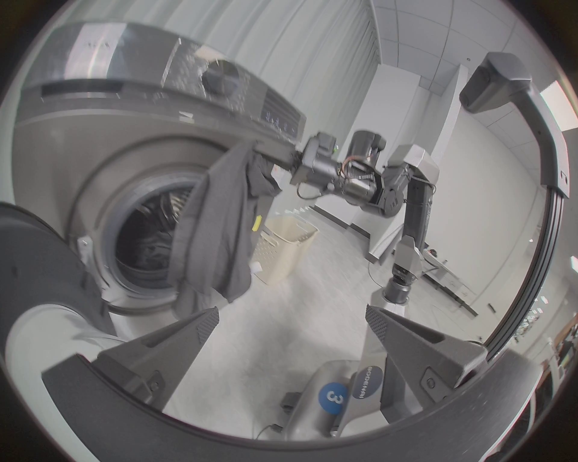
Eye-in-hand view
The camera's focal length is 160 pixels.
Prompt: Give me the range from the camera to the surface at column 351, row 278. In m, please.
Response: 1.354 metres.

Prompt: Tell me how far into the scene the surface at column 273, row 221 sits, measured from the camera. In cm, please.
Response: 99.4 centimetres.

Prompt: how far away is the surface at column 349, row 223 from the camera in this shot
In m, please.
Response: 2.545 metres.

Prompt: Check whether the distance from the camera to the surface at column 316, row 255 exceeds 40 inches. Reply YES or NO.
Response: YES.

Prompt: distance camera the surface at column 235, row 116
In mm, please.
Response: 227 millimetres.

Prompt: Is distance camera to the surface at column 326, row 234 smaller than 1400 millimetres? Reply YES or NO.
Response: NO.

